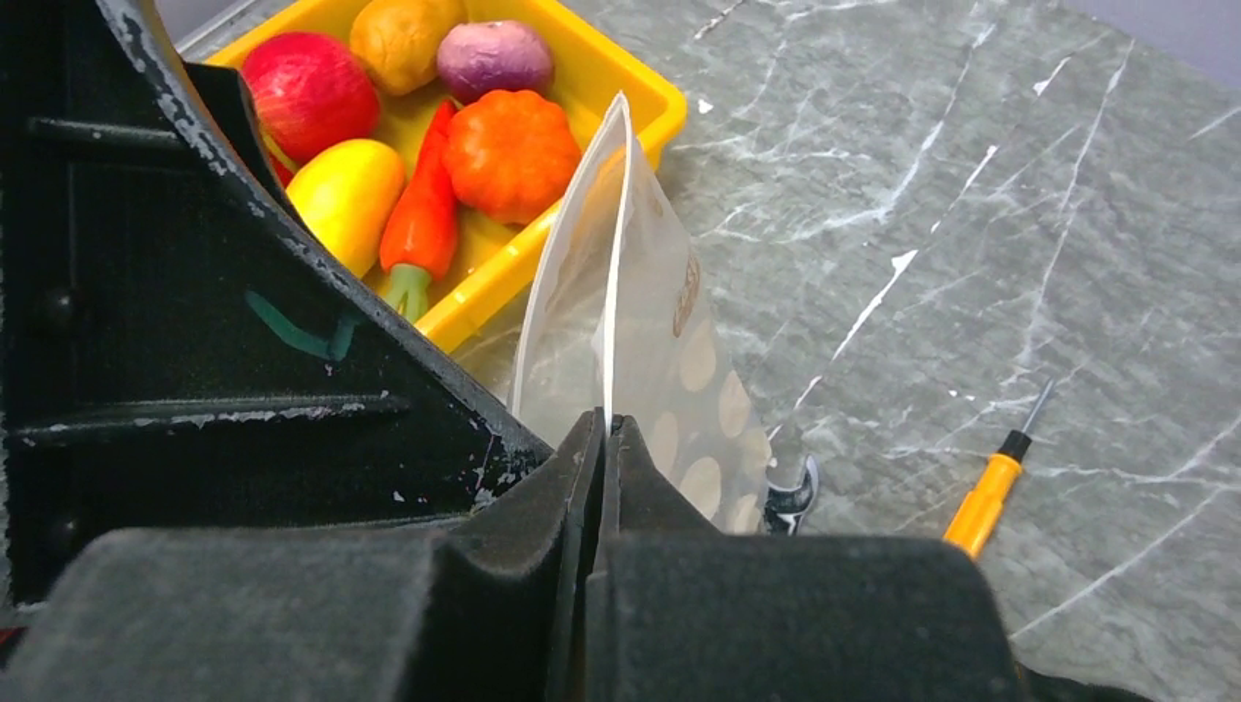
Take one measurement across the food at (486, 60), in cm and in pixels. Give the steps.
Actual size ≈ 7.2 cm
Edges: (438, 67), (550, 51)
Apparent size = √((550 - 438)² + (67 - 51)²) = 113 px
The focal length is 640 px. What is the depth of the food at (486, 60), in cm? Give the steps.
Distance = focal length · actual size / apparent size = 640 · 7.2 / 113 = 40.8 cm
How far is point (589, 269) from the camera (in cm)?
18.3
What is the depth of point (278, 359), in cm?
10.2
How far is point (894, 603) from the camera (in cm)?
3.1
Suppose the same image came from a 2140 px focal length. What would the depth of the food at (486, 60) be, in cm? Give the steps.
Distance = focal length · actual size / apparent size = 2140 · 7.2 / 113 = 136.4 cm
